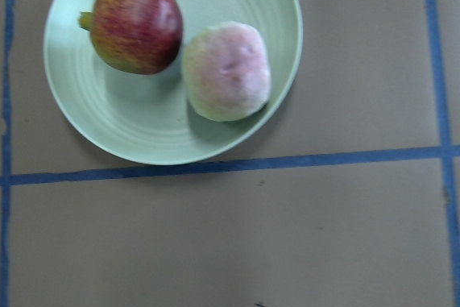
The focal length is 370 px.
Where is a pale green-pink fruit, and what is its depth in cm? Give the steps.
Position in the image: (224, 65)
Edges: (215, 26), (238, 119)
Size in the image = √((238 − 215)² + (119 − 26)²) = 96 px
Real size ≈ 7.3 cm
Distance from the camera = focal length × real size ÷ size in the image = 370 × 7.3 ÷ 96 = 28.1 cm
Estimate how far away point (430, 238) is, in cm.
32.0
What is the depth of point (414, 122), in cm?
33.0
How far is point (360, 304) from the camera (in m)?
0.320
